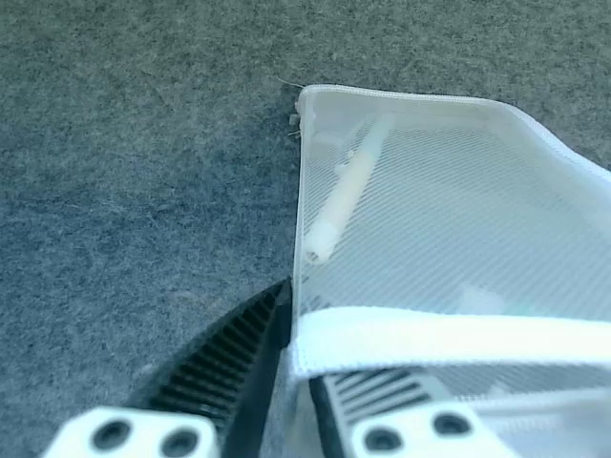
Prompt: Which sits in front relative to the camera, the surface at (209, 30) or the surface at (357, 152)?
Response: surface at (357, 152)

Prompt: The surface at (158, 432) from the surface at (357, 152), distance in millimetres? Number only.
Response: 203

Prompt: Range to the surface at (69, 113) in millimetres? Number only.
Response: 269

